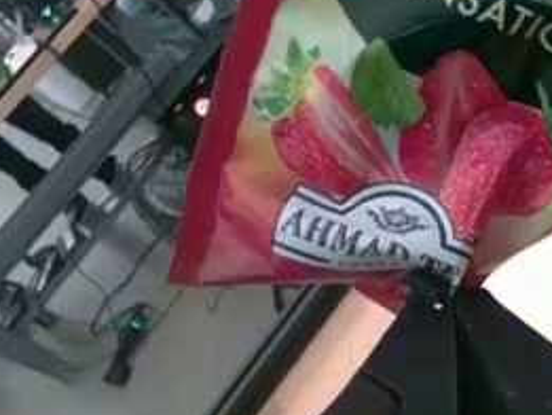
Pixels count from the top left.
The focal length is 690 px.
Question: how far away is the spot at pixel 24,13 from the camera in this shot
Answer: Around 290.4 centimeters.

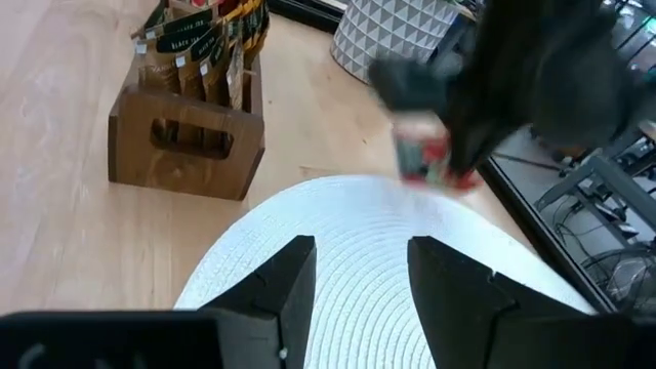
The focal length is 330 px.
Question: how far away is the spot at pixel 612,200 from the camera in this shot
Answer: Around 229.8 centimeters.

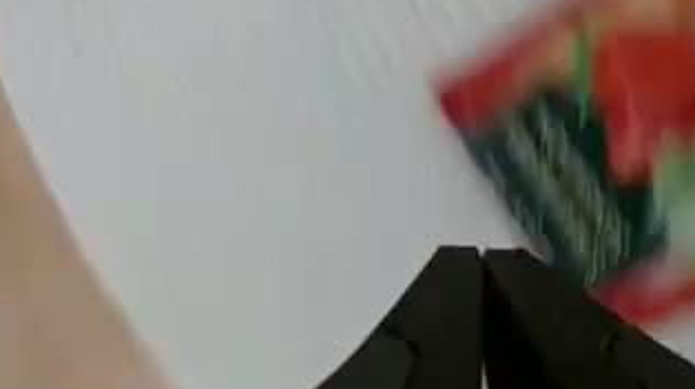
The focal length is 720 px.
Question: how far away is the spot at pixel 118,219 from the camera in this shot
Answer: Around 20.9 centimeters.

